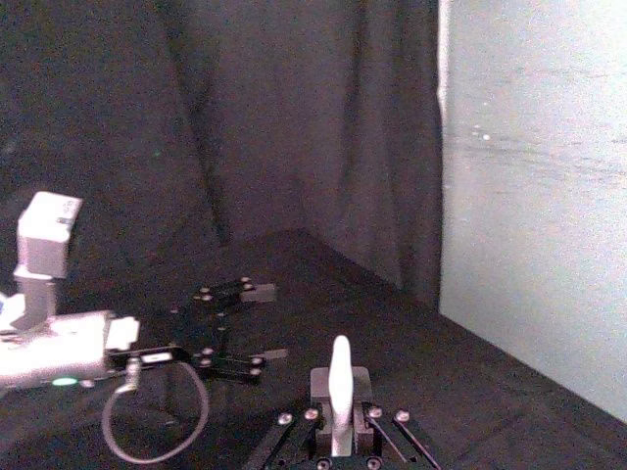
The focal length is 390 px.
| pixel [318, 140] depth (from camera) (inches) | 31.9 |
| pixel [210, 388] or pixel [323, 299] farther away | pixel [323, 299] |
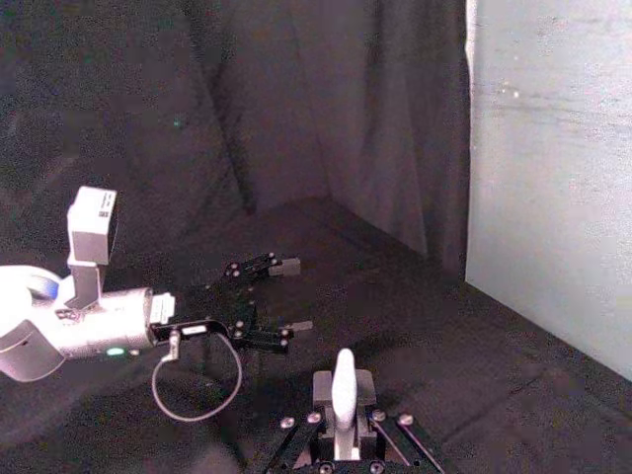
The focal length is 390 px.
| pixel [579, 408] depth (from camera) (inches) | 14.1 |
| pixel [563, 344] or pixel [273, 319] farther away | pixel [273, 319] |
